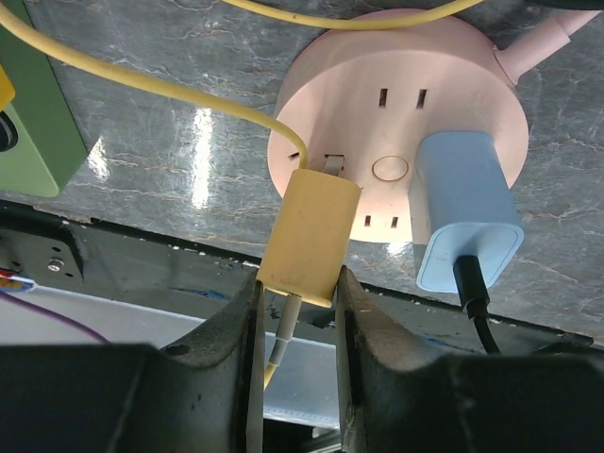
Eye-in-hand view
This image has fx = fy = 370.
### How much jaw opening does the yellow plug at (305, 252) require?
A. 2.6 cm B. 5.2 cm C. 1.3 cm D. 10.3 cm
A

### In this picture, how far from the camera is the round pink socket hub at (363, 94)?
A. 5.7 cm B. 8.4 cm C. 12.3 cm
C

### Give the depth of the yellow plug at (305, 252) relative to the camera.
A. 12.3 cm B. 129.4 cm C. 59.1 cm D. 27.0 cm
A

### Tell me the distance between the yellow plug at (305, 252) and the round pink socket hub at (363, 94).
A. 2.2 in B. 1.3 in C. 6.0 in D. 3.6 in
A

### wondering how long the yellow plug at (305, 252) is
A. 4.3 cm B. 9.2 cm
A

